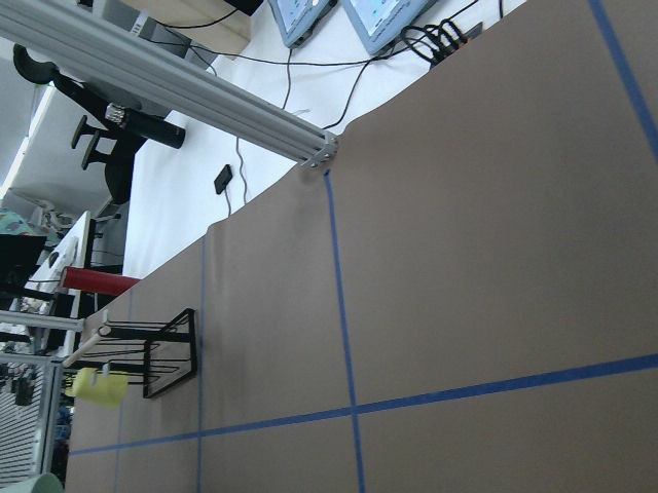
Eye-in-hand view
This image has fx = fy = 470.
Point column 526, row 121 — depth? About 496 millimeters
How long would a straight line from point column 339, row 283 to point column 388, row 66 be? About 404 millimeters
Which is closer: point column 633, row 57, point column 339, row 283? Point column 633, row 57
Work out how far point column 77, row 449 is from point column 633, row 57. About 1527 millimeters
